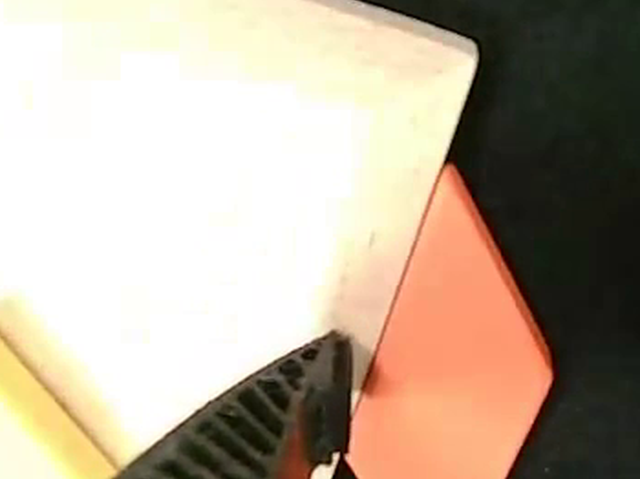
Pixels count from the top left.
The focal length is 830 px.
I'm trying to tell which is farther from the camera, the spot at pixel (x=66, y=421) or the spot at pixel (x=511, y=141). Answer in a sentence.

Comparing the spot at pixel (x=66, y=421) with the spot at pixel (x=511, y=141), the object at greater depth is the spot at pixel (x=66, y=421).

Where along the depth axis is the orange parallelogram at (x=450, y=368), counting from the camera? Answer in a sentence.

The orange parallelogram at (x=450, y=368) has a depth from the camera of 122 millimeters.

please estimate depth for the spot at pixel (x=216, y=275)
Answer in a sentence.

Measured from the camera, the spot at pixel (x=216, y=275) is 123 millimeters away.

